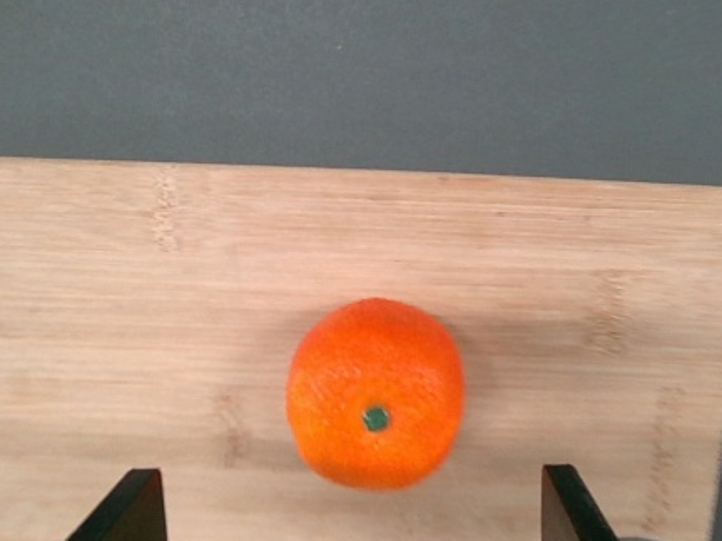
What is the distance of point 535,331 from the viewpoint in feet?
0.888

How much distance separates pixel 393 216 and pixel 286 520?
14.5 cm

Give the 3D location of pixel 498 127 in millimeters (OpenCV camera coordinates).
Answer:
(58, -60, 268)

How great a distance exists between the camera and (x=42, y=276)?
0.903ft

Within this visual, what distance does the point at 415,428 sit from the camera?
219 mm

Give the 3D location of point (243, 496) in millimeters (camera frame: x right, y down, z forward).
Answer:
(-52, 101, 292)

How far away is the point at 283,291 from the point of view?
0.896 feet

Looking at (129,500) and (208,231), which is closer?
(129,500)

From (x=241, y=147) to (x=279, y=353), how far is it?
3.47 inches

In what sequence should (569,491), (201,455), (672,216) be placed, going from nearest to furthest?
(569,491) → (672,216) → (201,455)

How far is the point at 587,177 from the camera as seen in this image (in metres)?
0.269

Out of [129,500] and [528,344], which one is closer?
[129,500]

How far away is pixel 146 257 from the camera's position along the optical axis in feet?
0.894

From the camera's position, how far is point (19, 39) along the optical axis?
0.887 ft

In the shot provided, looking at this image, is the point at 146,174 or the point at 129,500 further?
the point at 146,174

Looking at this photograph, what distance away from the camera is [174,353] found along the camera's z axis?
280 mm

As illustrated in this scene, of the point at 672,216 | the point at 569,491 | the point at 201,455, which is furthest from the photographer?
the point at 201,455

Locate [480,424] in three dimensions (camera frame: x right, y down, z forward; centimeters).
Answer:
(5.2, 6.7, 28.0)

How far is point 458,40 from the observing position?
26.3cm

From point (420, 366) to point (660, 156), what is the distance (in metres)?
0.142

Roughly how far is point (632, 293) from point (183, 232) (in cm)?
18.9

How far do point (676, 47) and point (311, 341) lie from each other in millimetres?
191

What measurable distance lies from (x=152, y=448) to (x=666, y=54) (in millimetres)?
276
